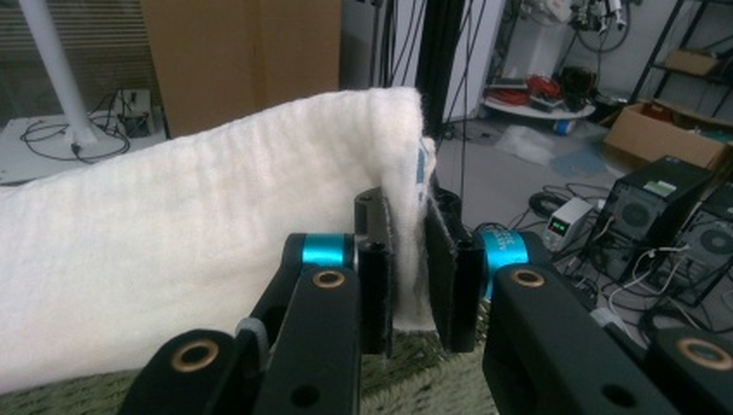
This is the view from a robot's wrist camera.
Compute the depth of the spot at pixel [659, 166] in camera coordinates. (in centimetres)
135.3 centimetres.
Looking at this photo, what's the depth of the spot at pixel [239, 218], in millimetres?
164 millimetres.
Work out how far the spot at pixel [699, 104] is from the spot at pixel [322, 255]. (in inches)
124.9 inches.
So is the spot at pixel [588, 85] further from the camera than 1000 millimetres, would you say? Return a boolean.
True
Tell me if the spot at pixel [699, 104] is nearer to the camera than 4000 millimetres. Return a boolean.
True
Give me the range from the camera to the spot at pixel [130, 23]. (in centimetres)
199.7 centimetres.
